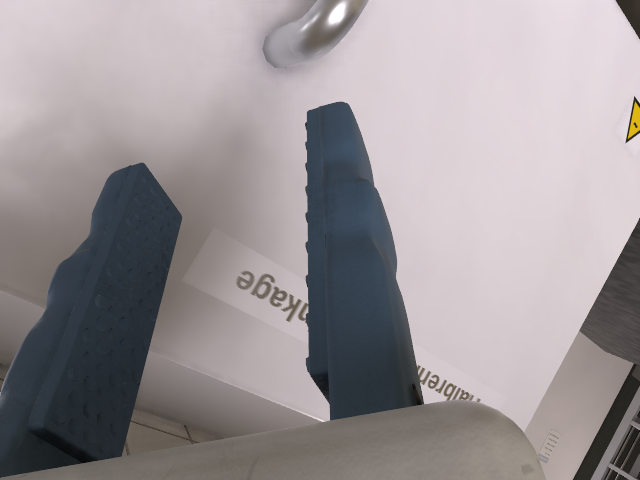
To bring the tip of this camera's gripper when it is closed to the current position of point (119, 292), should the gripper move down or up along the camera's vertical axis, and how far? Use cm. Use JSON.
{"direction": "down", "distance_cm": 3.7}

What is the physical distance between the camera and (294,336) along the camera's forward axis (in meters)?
0.277

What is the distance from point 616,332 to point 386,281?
2515 millimetres

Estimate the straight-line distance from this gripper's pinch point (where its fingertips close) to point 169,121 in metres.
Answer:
0.116

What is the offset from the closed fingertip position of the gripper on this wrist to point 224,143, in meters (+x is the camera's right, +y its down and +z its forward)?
(-0.045, -0.020, 0.104)

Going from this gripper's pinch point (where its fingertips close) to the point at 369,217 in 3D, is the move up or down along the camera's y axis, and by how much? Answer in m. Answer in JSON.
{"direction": "down", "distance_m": 0.021}

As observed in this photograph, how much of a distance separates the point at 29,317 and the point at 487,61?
3823 millimetres

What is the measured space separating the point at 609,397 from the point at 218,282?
750.7 cm

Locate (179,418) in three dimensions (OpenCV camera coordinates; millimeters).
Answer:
(-1148, 1458, 4089)

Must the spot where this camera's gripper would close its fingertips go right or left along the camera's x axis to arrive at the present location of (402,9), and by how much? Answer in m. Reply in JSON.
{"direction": "right", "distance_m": 0.045}

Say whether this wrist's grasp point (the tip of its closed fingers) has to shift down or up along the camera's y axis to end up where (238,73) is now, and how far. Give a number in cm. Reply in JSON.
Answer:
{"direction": "up", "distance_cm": 5.3}

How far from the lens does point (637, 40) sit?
0.361 m

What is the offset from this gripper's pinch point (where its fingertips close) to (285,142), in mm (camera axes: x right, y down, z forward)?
(-17, -24, 118)

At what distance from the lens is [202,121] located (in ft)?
0.761

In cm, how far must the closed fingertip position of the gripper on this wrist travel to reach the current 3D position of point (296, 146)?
12.4

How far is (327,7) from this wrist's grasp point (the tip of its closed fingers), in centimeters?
9.0

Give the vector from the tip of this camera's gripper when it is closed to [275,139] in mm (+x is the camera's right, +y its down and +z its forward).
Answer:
(-22, -25, 116)

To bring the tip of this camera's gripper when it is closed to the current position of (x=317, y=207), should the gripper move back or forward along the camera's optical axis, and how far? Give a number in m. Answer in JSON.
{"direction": "back", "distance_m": 0.035}

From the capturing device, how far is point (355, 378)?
7.0cm

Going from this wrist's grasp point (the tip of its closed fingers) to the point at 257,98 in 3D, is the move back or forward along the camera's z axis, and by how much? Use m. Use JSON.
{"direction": "forward", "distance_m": 0.107}
